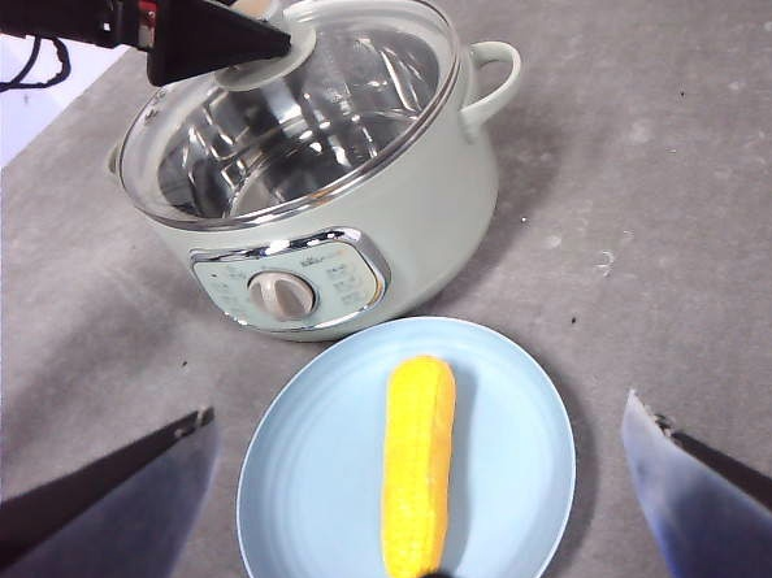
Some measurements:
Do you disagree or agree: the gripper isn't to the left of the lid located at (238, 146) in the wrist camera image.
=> agree
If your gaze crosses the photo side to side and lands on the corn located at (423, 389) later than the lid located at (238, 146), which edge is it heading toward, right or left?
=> right
